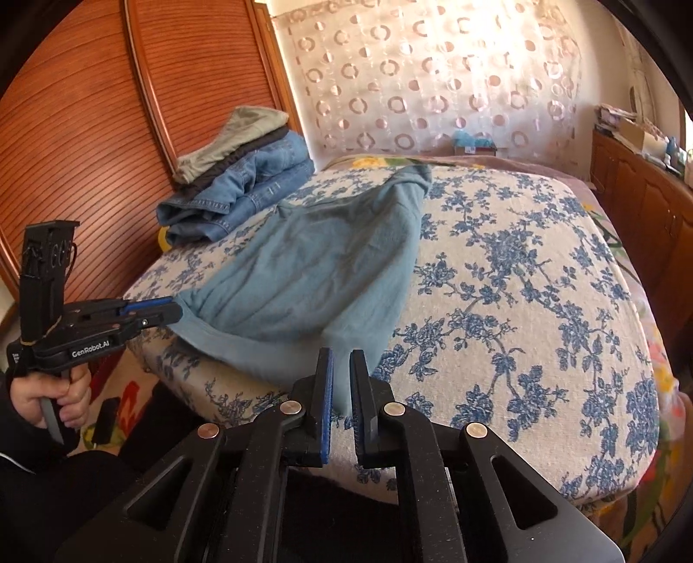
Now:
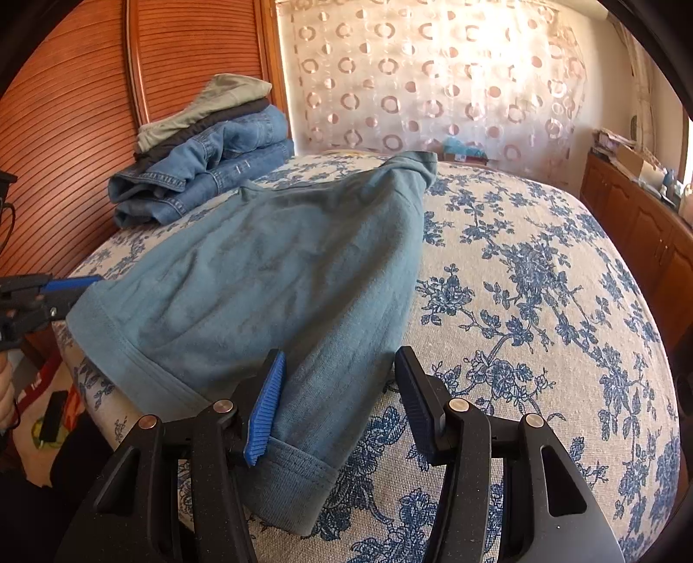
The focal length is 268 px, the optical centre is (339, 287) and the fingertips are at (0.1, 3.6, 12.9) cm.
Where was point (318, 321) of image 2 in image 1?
[350, 296]
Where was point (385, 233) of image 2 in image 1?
[391, 235]
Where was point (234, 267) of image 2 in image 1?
[285, 267]
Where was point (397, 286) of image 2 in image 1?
[401, 270]
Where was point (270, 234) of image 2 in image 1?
[309, 242]
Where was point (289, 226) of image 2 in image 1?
[322, 235]
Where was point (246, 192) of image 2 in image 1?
[282, 210]
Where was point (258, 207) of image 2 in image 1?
[295, 222]
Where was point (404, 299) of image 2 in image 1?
[406, 279]
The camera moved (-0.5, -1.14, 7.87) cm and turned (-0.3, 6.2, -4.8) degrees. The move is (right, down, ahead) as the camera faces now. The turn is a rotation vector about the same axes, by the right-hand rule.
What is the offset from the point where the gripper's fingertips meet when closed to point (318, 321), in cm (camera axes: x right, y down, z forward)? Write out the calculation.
In image 1: (350, 296)
Lens distortion: small
With the camera's turn undone = (350, 296) rotated by (0.3, -6.2, 4.8) degrees = (320, 294)
Disparity in y = 294 - 321 = -27 px
Pixels from centre = 294 - 287 = 7 px
Depth = (focal length × move down - pixels from centre × move ahead) / disparity = (268 × (-1.14) - 7 × 7.87) / (-27) = (-305.52 - 55.09) / (-27) = -360.61 / (-27) = 13.4 cm
Right of the camera = (x - centre x) × depth / focal length = (318 - 339) × 13.4 / 268 = -1.1 cm
Down from the camera = (y - centre y) × depth / focal length = (321 - 287) × 13.4 / 268 = 1.7 cm
Offset = (right, down, depth) - fingertips = (-1.1, 1.7, 13.4) - (0.1, 3.6, 12.9) = (-1.2, -1.9, 0.5) cm
Between the fingers? maybe
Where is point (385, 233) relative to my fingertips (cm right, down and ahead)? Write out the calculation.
In image 1: (391, 235)
Lens distortion: small
With the camera's turn undone = (391, 235) rotated by (0.3, -6.2, 4.8) degrees = (366, 238)
Disparity in x = 366 - 385 = -19 px
Pixels from centre = 366 - 339 = 27 px
Depth = (focal length × move right - pixels from centre × move ahead) / disparity = (268 × (-0.5) - 27 × 7.87) / (-19) = (-134 - 212.49) / (-19) = -346.49 / (-19) = 18.2 cm
Right of the camera ≈ 3.2 cm
Down from the camera ≈ -3.8 cm
Offset = (right, down, depth) - fingertips = (3.2, -3.8, 18.2) - (0.1, 3.6, 12.9) = (3.1, -7.4, 5.3) cm
Between the fingers? no
